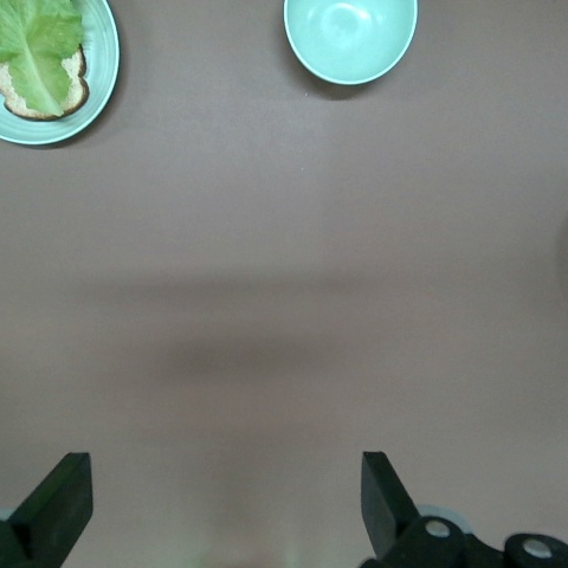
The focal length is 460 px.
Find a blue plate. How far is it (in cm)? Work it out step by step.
Pixel: (349, 42)
Endpoints: (290, 42), (410, 42)
Size in pixels = 410 − 290 = 120 px
True size ≈ 12.2 cm
Distance from the camera = focal length × true size / size in pixels = 460 × 12.2 / 120 = 46.8 cm
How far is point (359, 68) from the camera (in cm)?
49.5
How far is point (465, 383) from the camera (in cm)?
60.7
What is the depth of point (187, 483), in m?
0.629
